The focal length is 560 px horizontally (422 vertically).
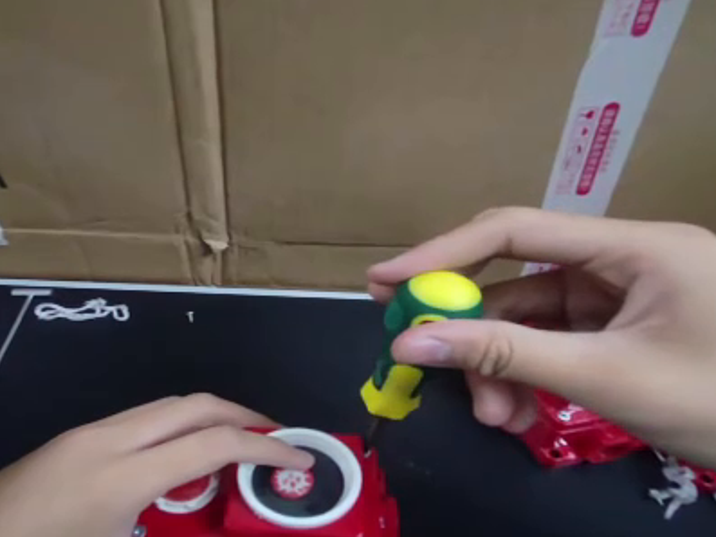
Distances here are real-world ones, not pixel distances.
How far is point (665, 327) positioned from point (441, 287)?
60 millimetres

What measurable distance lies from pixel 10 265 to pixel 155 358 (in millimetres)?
167

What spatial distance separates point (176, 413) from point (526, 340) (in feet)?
0.509

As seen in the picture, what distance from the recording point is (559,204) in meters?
0.417

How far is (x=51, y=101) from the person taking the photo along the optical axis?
0.320 meters

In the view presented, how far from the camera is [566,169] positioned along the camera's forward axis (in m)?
0.395

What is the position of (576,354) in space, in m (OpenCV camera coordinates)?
(0.059, 0.031, 0.166)

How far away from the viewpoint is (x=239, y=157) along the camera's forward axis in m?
0.371

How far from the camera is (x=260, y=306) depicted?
1.431ft

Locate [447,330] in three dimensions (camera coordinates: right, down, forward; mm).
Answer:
(25, 24, 171)

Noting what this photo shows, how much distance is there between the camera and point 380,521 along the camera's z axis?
10.60 inches

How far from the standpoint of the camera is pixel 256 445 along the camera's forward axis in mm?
233

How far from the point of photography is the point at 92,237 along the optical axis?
16.19 inches

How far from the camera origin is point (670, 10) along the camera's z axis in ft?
1.048

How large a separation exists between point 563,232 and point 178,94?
260mm

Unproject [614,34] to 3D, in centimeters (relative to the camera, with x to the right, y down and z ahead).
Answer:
(14.0, -17.2, 32.7)

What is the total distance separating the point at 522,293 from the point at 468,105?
0.679ft

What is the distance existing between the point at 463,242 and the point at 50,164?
0.308 m
